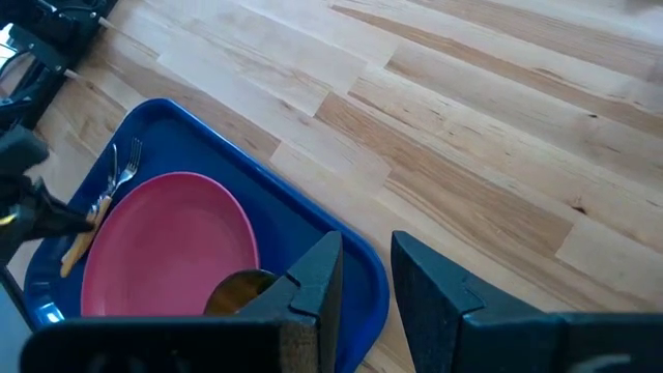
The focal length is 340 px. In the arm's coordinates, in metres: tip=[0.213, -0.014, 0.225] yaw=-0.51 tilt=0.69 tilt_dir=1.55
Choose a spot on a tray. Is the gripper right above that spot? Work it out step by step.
Tray: at (184, 146)
Spot straight below the gripper: (438, 260)
Gap right in the image ≈ -0.330 m
Gap up in the image ≈ 0.157 m
Image right, in the arm's axes = (cos(yaw), sin(yaw)) = (cos(-0.51), sin(-0.51)) = (0.873, -0.488)
Image up, in the arm's axes = (-sin(yaw), cos(yaw)) = (0.488, 0.873)
Move = gap right × image right + gap up × image up = -0.330 × (0.873, -0.488) + 0.157 × (0.488, 0.873) = (-0.211, 0.298) m
Target = tip + move = (0.213, -0.014) + (-0.211, 0.298) = (0.002, 0.284) m
Distance to move = √((-0.211)² + 0.298²) = 0.365 m
Lined up (within 0.02 m)? 0.365 ≥ 0.02, so no
